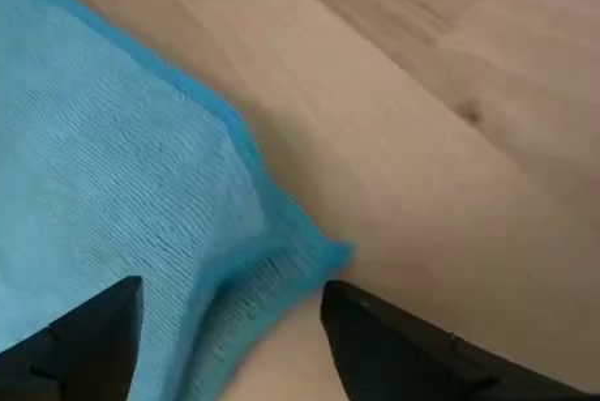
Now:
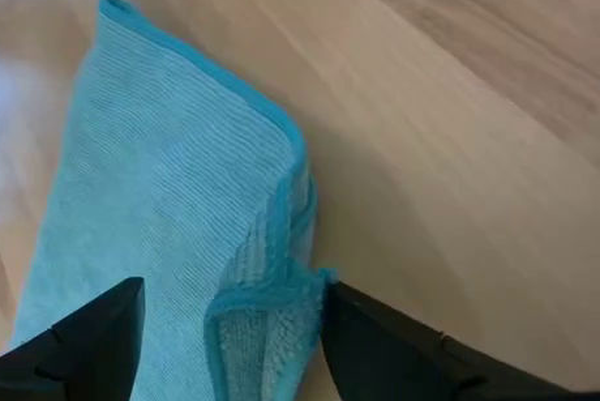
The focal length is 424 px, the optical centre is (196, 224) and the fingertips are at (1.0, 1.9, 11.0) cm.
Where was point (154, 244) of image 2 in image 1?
[58, 212]
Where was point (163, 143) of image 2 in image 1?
[56, 105]
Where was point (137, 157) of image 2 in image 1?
[32, 123]
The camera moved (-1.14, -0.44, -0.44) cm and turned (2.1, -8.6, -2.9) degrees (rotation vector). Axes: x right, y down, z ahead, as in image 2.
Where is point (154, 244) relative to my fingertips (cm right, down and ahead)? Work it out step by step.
In image 1: (58, 212)
Lens distortion: small
With the camera's turn undone = (58, 212) rotated by (-2.1, 8.6, 2.9) degrees = (126, 223)
Shift in x = 126 - 154 = -28 px
Pixels from centre = 126 - 196 = -70 px
Depth = (focal length · move right - pixels from centre · move ahead) / shift = (424 · (-1.14) - (-70) · (-0.44)) / (-28) = (-483.36 - 30.8) / (-28) = -514.16 / (-28) = 18.4 cm
Right of the camera = (x - centre x) · depth / focal length = (154 - 196) · 18.4 / 424 = -1.8 cm
Down from the camera = (y - centre y) · depth / focal length = (244 - 224) · 18.4 / 424 = 0.9 cm
Offset = (right, down, depth) - fingertips = (-1.8, 0.9, 18.4) - (1.0, 1.9, 11.0) = (-2.8, -1.0, 7.4) cm
Would closing now pinch that exact spot? no
